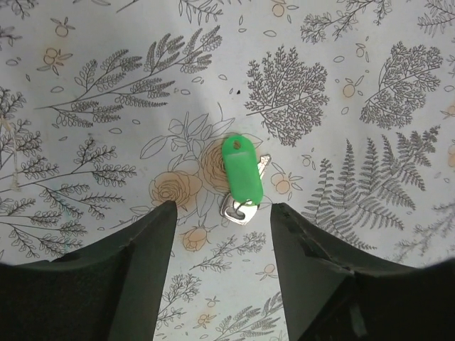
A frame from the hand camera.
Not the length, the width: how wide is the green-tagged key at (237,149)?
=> Somewhere near 2 cm.
